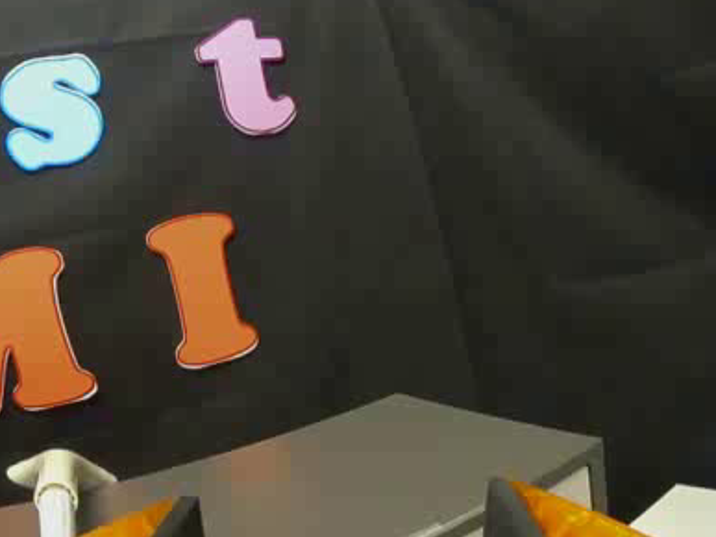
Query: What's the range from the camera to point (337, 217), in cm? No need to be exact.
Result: 133 cm
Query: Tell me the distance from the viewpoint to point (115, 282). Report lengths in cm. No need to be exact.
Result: 108 cm
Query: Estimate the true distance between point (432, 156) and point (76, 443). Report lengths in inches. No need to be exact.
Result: 42 in
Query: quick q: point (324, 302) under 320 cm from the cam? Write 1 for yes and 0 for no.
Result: 1
